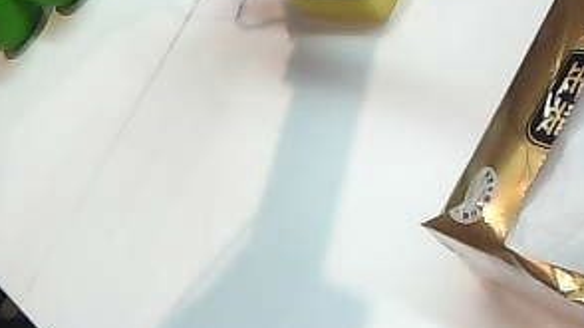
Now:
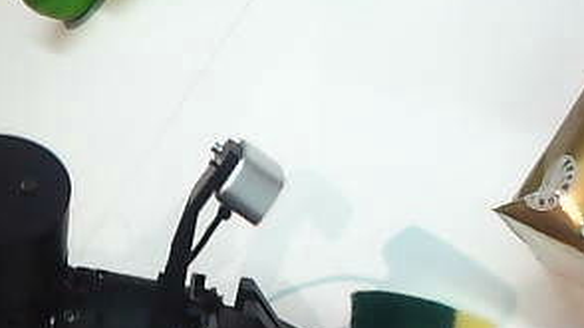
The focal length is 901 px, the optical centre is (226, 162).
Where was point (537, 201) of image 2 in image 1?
[461, 214]
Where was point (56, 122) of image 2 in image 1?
out of view
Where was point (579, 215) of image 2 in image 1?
[501, 227]
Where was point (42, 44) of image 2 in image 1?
out of view
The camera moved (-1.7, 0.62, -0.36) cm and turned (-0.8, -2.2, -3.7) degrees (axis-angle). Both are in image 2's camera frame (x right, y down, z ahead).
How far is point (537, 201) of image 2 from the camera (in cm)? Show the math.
In image 1: (461, 214)
Lens distortion: small
With the camera's turn undone = (461, 214) rotated by (0.8, 2.2, 3.7) degrees = (495, 218)
Shift in x = 495 − 537 = -42 px
Pixels from centre = 495 − 226 = 269 px
Depth = (focal length × move right − pixels from centre × move ahead) / shift = (901 × (-1.7) − 269 × (-0.36)) / (-42) = (-1531.7 − (-96.84)) / (-42) = -1434.86 / (-42) = 34.2 cm
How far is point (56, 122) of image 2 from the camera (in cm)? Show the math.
In image 1: out of view, so can't triangulate
Depth ≈ 82.7 cm
